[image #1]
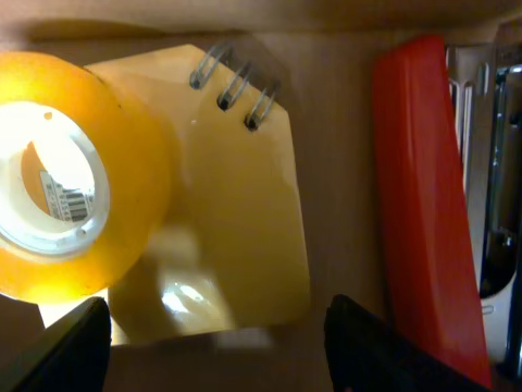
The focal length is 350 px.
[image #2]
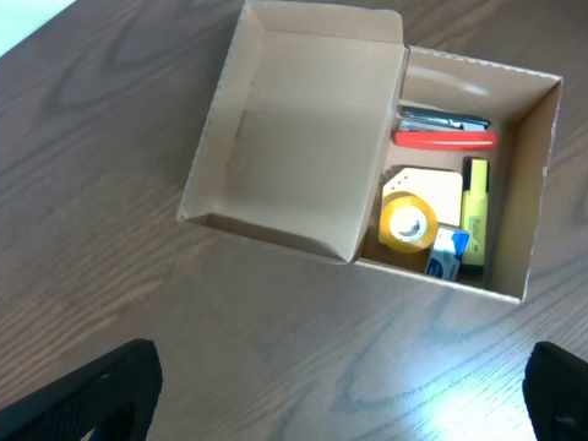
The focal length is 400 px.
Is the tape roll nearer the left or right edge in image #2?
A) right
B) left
A)

